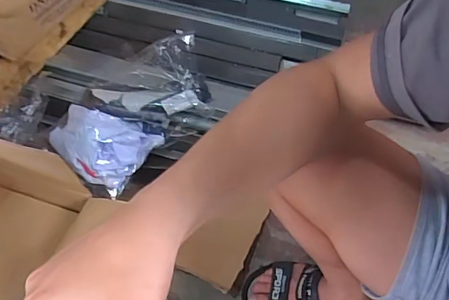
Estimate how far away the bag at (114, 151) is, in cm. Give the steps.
Edges: (68, 108), (139, 168)
True size ≈ 18.8 cm
Apparent size = sqrt((139 - 68)^2 + (168 - 108)^2) = 93 px
Focal length ≈ 430 px
Distance from the camera = focal length * true size / apparent size = 430 * 18.8 / 93 = 86.9 cm
